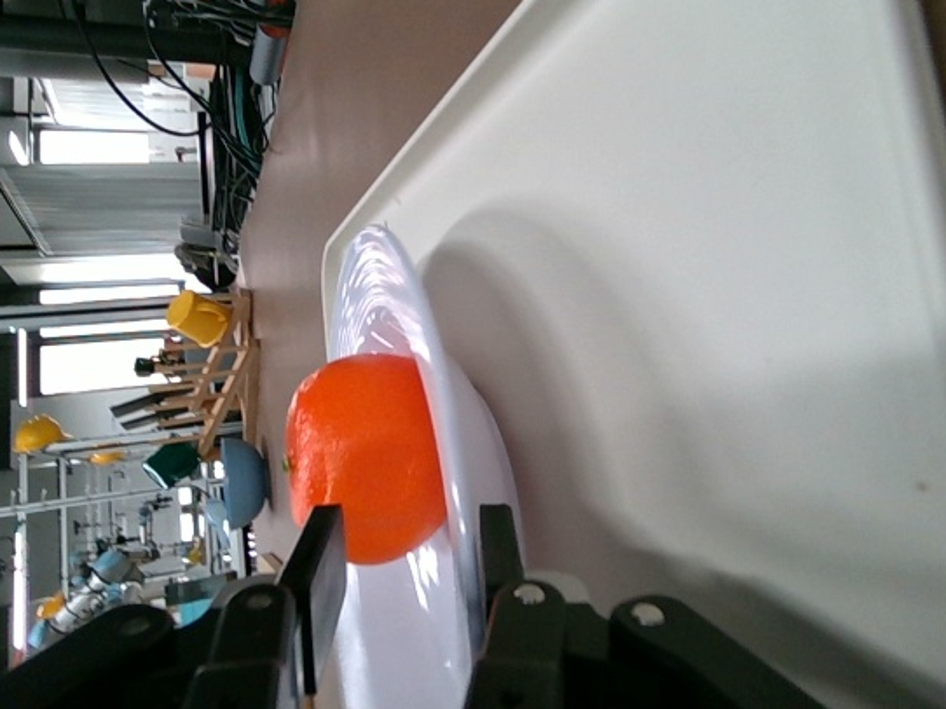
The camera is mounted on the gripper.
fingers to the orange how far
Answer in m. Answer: approximately 0.048 m
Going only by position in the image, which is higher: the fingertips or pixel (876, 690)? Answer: the fingertips
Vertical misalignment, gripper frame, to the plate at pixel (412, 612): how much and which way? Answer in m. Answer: down 0.077 m
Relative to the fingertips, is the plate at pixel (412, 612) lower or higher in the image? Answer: lower
